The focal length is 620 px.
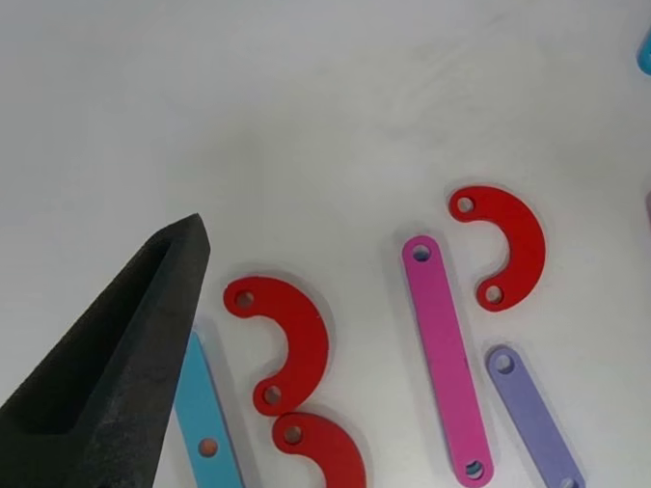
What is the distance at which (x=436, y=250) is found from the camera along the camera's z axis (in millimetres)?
322

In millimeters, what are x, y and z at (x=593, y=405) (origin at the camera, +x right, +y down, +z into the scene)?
(143, 86, 313)

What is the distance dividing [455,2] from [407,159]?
3.92 inches

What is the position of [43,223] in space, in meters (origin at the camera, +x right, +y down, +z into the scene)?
(-0.145, -0.010, 0.344)

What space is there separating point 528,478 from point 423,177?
0.169m

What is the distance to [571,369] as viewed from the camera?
31.7cm

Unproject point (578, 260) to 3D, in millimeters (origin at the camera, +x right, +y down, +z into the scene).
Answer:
(138, 9, 326)

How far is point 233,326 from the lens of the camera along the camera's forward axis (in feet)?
1.080

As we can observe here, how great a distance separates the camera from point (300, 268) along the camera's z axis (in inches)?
13.09

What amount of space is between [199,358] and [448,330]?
12.6cm

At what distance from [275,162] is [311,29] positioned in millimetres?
80

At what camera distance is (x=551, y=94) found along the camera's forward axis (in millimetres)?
343

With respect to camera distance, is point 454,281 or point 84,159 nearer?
point 454,281

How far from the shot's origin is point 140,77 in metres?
0.356

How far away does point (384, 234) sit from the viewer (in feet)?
1.094

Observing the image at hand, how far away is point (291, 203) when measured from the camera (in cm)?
33.9

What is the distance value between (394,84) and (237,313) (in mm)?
152

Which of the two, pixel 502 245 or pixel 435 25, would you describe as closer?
pixel 502 245

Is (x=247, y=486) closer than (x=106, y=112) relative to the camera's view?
Yes

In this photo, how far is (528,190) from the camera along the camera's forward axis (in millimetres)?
334

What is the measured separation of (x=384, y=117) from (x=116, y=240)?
0.514ft
